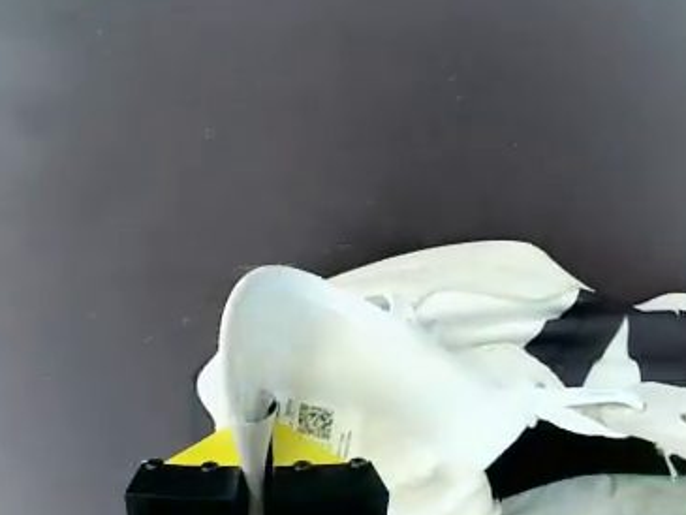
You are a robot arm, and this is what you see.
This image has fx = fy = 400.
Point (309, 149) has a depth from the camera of 6.4 in.
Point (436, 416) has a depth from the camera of 5.3 in.
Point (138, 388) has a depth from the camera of 7.0 in.
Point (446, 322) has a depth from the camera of 5.6 in.
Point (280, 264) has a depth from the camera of 6.6 in.
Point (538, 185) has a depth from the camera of 6.2 in.
